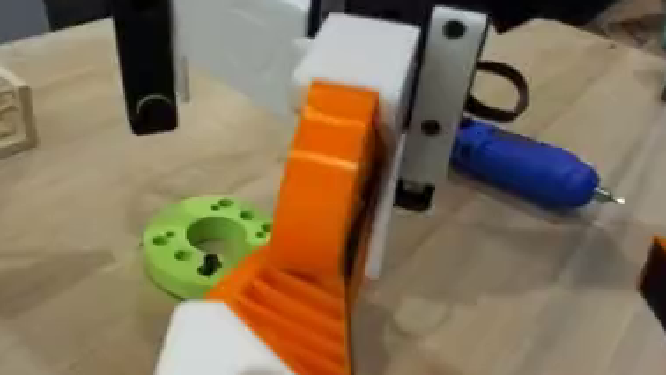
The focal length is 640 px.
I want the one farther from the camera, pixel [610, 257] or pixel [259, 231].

pixel [610, 257]

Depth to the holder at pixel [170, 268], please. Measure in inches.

14.8 in

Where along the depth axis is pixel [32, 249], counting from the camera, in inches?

15.9 in

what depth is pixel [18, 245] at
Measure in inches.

15.9 in

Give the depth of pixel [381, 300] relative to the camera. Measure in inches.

16.1 in

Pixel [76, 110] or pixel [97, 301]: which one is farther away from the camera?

pixel [76, 110]

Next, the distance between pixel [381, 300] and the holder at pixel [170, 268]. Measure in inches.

5.2 in

